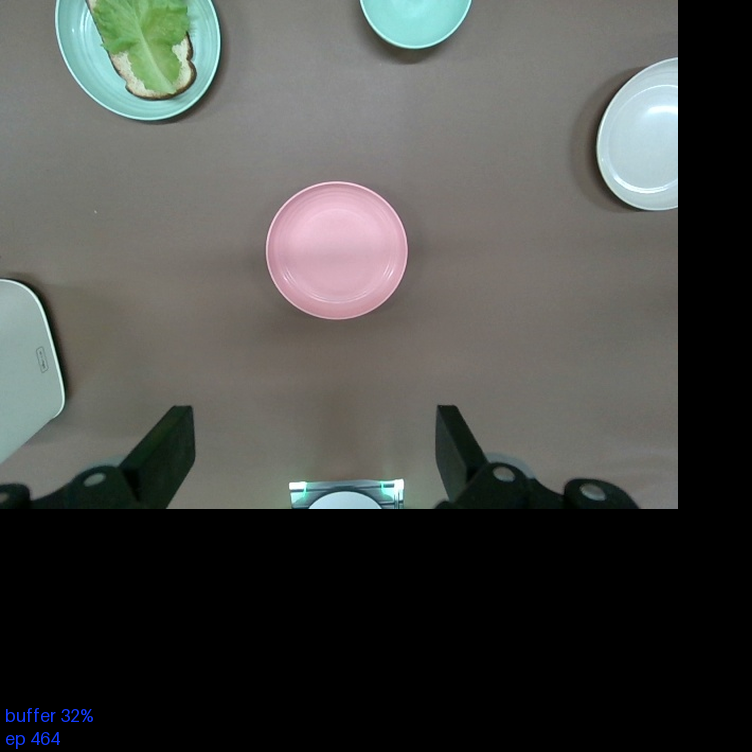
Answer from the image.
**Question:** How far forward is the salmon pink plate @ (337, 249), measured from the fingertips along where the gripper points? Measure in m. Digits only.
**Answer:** 0.437

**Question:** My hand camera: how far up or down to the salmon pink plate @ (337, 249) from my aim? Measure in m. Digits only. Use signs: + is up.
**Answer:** 0.038

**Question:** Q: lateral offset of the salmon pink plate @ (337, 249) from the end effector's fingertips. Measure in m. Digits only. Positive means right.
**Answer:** 0.002

